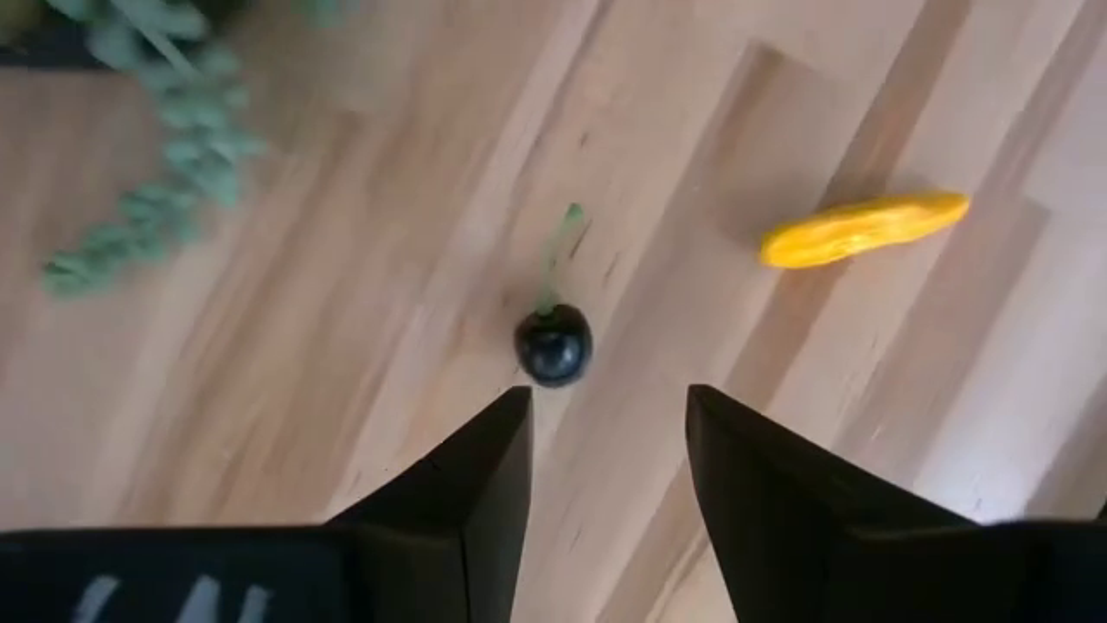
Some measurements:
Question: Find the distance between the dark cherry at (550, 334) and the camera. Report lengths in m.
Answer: Approx. 0.163 meters

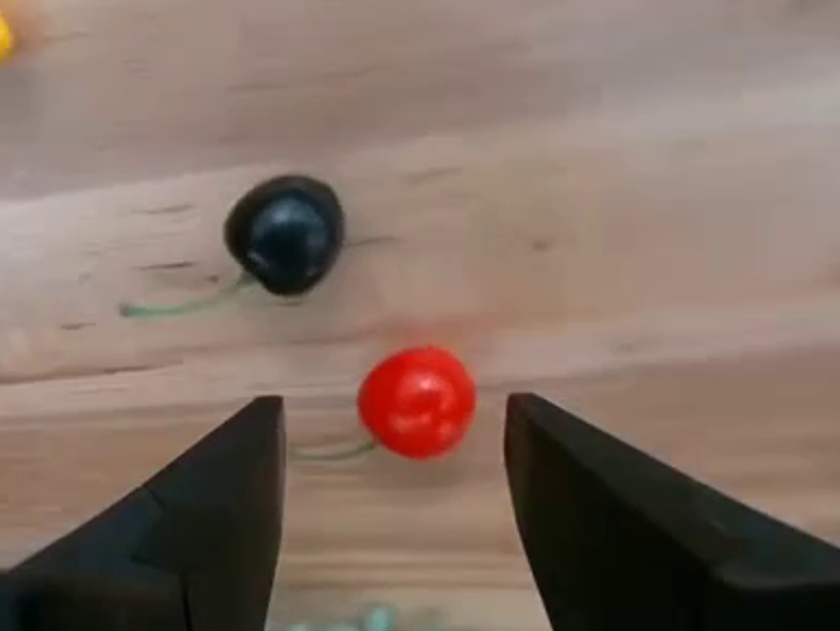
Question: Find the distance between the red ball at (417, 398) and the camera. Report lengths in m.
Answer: Approx. 0.153 meters

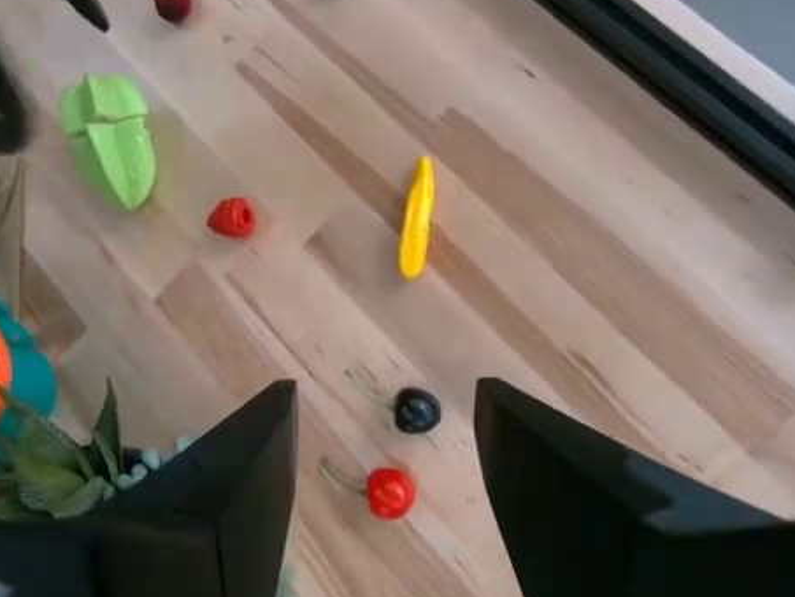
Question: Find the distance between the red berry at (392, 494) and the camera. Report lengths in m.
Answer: Approx. 0.291 meters

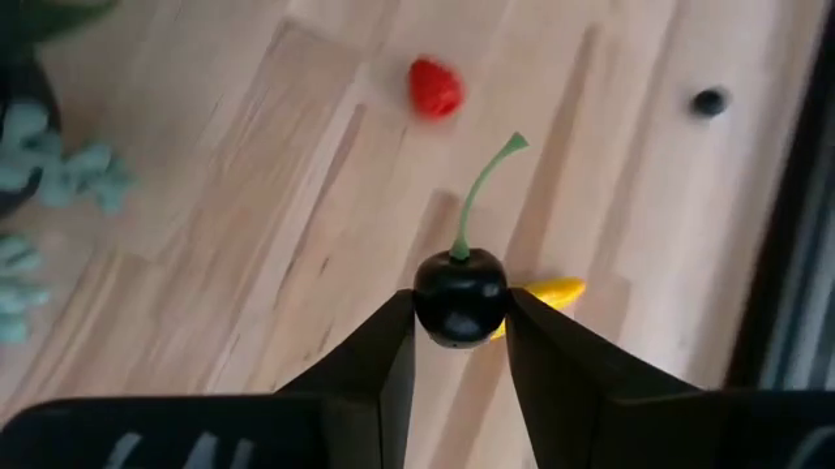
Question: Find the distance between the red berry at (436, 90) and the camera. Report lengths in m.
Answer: Approx. 0.178 meters

